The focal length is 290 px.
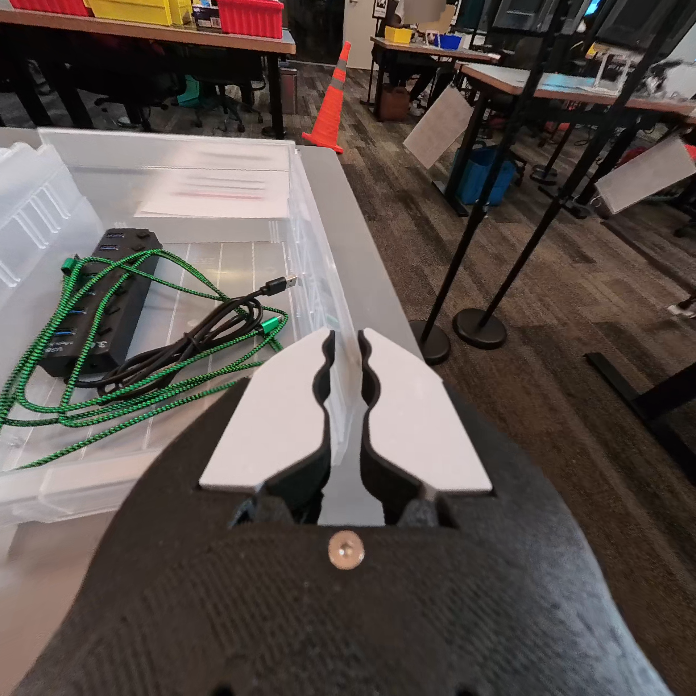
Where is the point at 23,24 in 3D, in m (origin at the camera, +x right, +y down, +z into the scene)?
(-1.293, -1.286, 1.162)

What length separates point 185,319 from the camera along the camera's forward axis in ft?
0.85

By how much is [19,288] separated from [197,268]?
135 mm

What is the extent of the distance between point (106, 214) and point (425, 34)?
4682 millimetres

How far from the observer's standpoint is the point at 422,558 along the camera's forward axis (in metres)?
0.05

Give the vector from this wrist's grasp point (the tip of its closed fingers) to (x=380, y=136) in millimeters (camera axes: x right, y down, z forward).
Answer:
(357, -2323, 3065)

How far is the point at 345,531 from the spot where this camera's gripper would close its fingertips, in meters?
0.10

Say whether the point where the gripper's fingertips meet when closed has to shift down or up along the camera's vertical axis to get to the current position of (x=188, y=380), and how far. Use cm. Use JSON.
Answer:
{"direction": "down", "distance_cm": 2.9}

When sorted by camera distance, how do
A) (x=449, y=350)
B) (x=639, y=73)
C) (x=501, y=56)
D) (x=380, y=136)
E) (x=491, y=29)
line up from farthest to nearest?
1. (x=380, y=136)
2. (x=501, y=56)
3. (x=449, y=350)
4. (x=639, y=73)
5. (x=491, y=29)

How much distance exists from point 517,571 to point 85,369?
0.860 ft

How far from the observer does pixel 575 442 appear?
3.446 ft

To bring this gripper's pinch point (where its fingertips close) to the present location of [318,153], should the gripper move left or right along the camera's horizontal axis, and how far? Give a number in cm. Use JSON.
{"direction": "left", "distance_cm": 5.8}

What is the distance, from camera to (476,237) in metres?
1.95

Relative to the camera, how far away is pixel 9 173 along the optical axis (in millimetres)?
205

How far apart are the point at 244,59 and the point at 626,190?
2.62 metres

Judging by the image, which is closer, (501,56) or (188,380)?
(188,380)

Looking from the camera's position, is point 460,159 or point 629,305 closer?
point 629,305

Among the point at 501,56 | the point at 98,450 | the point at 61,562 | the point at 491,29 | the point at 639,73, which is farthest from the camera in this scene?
the point at 501,56

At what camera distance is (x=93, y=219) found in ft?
0.94

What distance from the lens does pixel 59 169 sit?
249 millimetres

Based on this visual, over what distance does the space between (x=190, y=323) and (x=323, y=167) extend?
41.8 centimetres

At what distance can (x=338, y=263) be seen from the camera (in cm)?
33.9

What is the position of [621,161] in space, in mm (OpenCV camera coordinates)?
(2256, -1539, 2405)

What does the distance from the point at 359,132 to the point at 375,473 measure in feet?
13.01

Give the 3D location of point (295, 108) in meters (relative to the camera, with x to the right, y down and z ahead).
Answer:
(-0.613, -2.806, 3.417)

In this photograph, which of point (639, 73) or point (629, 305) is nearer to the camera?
point (639, 73)

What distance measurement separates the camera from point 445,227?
2.00 meters
